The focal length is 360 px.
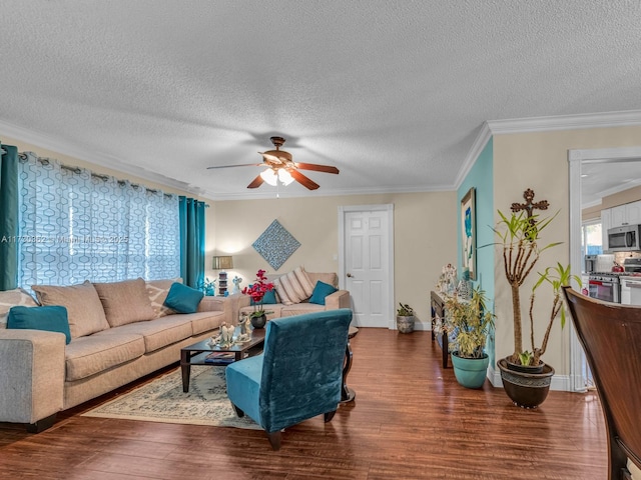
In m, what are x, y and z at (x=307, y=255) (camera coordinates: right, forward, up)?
(-0.23, 6.46, -0.28)

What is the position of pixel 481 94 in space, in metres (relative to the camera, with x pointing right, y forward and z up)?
(1.21, 2.68, 1.10)

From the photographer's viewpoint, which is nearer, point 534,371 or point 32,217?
point 534,371

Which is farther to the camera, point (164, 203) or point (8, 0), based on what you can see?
point (164, 203)

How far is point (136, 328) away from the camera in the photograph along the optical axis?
3.66 m

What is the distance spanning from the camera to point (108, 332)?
3.51 meters

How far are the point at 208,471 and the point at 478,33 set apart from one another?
2.86 meters

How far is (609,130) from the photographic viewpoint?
10.4 feet

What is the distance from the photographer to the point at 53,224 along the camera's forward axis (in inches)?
145

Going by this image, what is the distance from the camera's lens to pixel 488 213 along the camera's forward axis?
11.5 feet

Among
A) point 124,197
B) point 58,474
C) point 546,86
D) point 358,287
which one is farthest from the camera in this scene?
point 358,287

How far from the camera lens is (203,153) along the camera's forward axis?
4121 mm

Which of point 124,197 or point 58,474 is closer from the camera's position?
point 58,474

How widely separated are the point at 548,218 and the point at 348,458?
8.67 feet

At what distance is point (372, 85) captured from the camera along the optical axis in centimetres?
253

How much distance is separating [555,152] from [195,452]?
3.72 m

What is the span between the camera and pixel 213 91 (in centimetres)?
260

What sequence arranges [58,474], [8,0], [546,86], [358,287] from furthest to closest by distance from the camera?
[358,287], [546,86], [58,474], [8,0]

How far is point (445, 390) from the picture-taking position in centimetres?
321

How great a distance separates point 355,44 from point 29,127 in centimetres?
320

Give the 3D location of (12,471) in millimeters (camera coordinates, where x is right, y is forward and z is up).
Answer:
(-1761, 2039, -1326)

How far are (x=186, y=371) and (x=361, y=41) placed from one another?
116 inches

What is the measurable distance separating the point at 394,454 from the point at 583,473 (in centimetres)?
102
